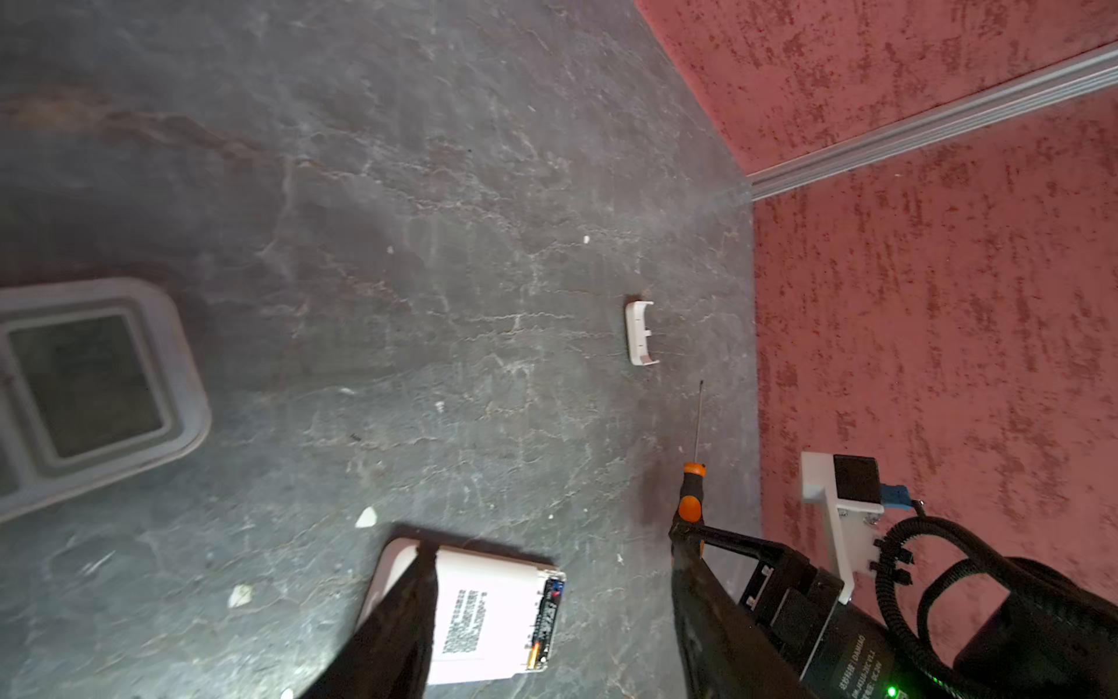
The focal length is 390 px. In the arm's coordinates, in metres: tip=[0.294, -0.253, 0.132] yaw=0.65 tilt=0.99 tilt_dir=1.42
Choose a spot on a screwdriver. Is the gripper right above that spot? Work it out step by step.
Screwdriver: pixel (689, 511)
Where the gripper would land: (344, 500)
Error right in the picture ~ 0.244 m
Error up in the picture ~ -0.036 m
Picture right, in the arm's axes = (cos(yaw), sin(yaw)) = (cos(0.65), sin(0.65)) = (0.796, 0.605)
Picture up, in the arm's axes = (-sin(yaw), cos(yaw)) = (-0.605, 0.796)
Move = error right * picture right + error up * picture up = 0.244 * (0.796, 0.605) + (-0.036) * (-0.605, 0.796) = (0.216, 0.119) m
Goal = tip + move = (0.294, -0.253) + (0.216, 0.119) = (0.510, -0.134) m
Length of the move = sqrt(0.216**2 + 0.119**2) = 0.247 m
Lined up (within 0.02 m)? 0.247 >= 0.02, so no
